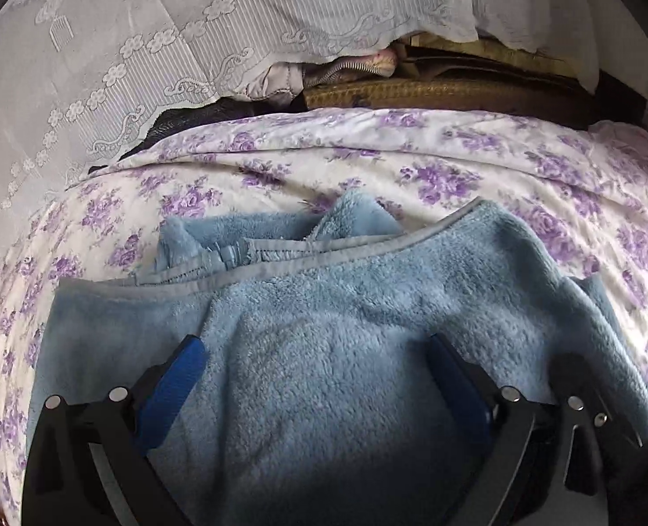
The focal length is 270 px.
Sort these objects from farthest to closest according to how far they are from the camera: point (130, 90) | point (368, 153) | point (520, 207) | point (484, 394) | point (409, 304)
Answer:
point (130, 90) → point (368, 153) → point (520, 207) → point (409, 304) → point (484, 394)

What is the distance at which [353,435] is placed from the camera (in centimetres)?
8.0

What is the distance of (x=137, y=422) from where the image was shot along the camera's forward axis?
0.052 metres

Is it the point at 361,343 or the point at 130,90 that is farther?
the point at 130,90

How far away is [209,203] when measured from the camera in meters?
0.225

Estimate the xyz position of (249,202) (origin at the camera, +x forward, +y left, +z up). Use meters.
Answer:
(0.214, 0.062, 0.051)

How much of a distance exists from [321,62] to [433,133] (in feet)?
0.808

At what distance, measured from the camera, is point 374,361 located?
9.7 centimetres

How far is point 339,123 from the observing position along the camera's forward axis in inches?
8.82

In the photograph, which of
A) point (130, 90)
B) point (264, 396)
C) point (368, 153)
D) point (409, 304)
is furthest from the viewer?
point (130, 90)

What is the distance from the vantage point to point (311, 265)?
12.7 cm

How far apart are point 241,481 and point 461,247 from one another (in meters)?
0.143

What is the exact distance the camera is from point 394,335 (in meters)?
0.105

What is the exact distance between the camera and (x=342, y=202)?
0.513ft

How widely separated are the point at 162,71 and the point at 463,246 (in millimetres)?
497

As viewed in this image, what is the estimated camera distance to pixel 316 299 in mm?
116

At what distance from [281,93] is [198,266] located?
0.360 meters

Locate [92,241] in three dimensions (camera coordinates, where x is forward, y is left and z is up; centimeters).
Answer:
(22.5, 26.7, 2.5)

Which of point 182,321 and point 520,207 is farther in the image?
point 520,207

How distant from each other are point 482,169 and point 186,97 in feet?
1.489

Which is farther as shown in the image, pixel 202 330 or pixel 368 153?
pixel 368 153

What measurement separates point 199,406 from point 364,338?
75mm

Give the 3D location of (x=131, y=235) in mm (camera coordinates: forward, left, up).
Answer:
(224, 197, 29)
